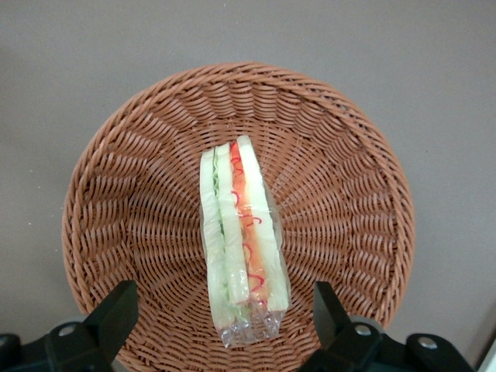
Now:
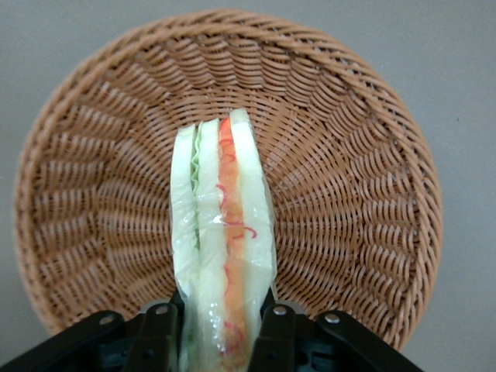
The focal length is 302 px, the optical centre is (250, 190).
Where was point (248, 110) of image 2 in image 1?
[262, 138]
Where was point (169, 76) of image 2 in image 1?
[199, 109]
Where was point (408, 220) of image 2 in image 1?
[389, 231]
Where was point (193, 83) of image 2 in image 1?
[217, 114]
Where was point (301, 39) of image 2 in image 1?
[311, 89]
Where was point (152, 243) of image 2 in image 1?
[175, 247]
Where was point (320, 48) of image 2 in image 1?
[325, 96]
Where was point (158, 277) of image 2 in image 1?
[179, 276]
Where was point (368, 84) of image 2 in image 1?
[361, 125]
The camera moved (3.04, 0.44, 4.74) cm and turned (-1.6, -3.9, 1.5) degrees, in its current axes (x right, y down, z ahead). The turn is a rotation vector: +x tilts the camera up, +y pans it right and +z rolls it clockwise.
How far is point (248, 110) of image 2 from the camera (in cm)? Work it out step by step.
In image 1: (262, 138)
Lens distortion: small
Corrected for the turn = (262, 138) rotated by (1.6, 3.9, -1.5) degrees = (281, 128)
Parallax in x = 281 - 248 = 33 px
Pixels from centre = 281 - 250 = 31 px
Depth = (focal length * move right - pixels from centre * move ahead) / parallax = (302 * 3.04 - 31 * 4.74) / 33 = (918.08 - 146.94) / 33 = 771.14 / 33 = 23.4 cm
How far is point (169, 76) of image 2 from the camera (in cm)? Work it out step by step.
In image 1: (199, 109)
Lens distortion: small
Corrected for the turn = (199, 109) rotated by (1.6, 3.9, -1.5) degrees = (217, 102)
Parallax in x = 217 - 169 = 48 px
Pixels from centre = 217 - 250 = -33 px
Depth = (focal length * move right - pixels from centre * move ahead) / parallax = (302 * 3.04 - (-33) * 4.74) / 48 = (918.08 - (-156.42)) / 48 = 1074.5 / 48 = 22.4 cm
